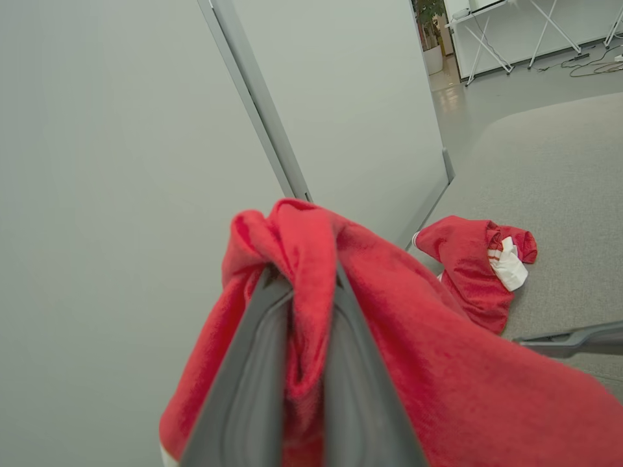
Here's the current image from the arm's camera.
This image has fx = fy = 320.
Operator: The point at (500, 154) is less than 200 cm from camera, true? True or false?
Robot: True
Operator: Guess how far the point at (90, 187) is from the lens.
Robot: 42.8 cm
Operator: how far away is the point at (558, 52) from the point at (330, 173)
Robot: 368.4 cm
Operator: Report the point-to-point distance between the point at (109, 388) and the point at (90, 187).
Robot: 29.8 cm
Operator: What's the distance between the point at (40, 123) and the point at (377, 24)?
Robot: 103.4 cm
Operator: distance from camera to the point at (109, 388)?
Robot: 45.1 cm
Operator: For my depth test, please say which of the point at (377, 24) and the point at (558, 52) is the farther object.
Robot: The point at (558, 52)
